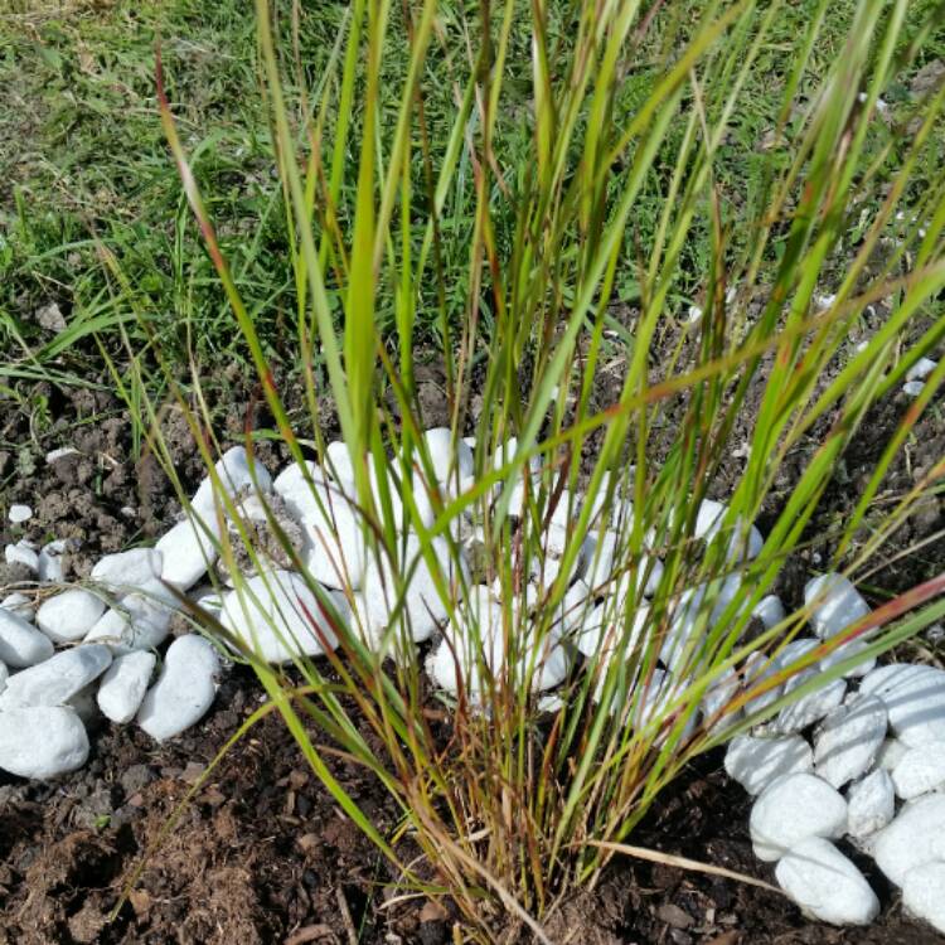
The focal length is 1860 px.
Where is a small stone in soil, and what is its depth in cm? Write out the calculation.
Position in the image: (180, 688)
Edge pixels: (155, 738), (206, 640)
Apparent span = sqrt((206 - 155)^2 + (738 - 640)^2) = 110 px
True span ≈ 6.7 cm
Distance from the camera = focal length * true span / apparent span = 1860 * 6.7 / 110 = 113.3 cm
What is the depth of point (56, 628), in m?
1.171
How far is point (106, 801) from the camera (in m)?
1.076
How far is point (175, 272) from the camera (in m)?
1.316
